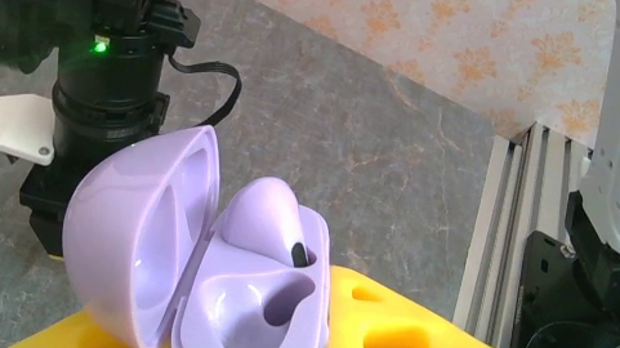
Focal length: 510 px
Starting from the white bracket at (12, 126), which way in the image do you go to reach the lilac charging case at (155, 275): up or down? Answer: Down
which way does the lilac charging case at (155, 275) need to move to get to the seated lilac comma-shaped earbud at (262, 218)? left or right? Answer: Right
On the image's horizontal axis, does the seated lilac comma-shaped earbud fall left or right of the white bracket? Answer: Right
